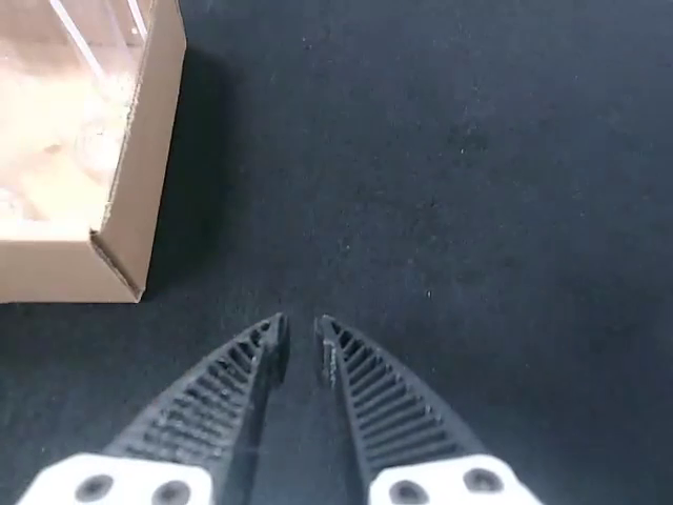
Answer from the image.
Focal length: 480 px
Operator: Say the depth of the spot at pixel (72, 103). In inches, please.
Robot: 9.0 inches.
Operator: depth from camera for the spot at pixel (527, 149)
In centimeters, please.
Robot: 21.9 centimeters.
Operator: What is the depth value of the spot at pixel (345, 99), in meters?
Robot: 0.229 meters.
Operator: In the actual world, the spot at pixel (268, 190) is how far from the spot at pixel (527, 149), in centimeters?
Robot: 11.9 centimeters.
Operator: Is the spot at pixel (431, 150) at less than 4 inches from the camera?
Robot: No.
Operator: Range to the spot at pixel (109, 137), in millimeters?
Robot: 221 millimeters.
